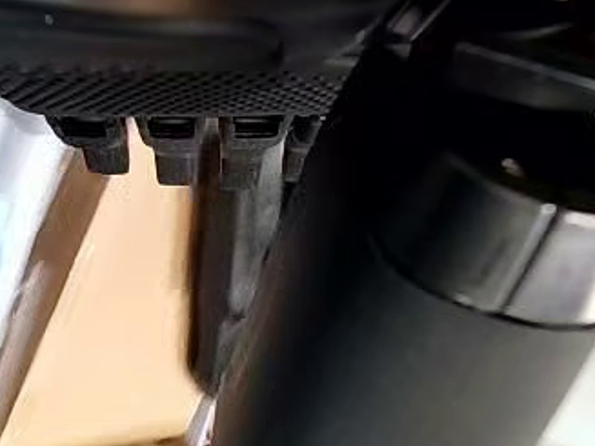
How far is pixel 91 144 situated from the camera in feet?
0.52

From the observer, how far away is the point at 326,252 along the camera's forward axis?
71 mm

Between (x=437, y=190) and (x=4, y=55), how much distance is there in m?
0.05

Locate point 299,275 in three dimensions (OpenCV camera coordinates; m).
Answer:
(0.000, 0.007, 0.074)

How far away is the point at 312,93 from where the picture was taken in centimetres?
9.8

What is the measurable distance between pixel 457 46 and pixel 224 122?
0.09 m

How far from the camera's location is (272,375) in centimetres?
7.8

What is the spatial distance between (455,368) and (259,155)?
0.11m

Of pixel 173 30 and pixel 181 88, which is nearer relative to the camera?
pixel 173 30

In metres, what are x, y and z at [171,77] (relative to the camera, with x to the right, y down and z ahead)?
(-0.019, -0.022, 0.083)

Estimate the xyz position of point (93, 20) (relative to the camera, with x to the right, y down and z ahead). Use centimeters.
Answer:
(-2.1, -2.1, 5.5)

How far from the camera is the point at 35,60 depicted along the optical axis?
63 mm

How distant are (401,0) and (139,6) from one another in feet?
0.09

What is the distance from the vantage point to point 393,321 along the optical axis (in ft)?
0.22

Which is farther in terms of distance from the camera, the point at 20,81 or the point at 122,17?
the point at 20,81

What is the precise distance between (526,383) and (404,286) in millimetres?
20

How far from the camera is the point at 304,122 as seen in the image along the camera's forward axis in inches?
5.97

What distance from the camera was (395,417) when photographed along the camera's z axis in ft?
0.24

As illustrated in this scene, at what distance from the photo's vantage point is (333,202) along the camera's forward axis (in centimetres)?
7.0

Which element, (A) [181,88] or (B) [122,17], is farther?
(A) [181,88]

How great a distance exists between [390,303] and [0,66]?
57mm
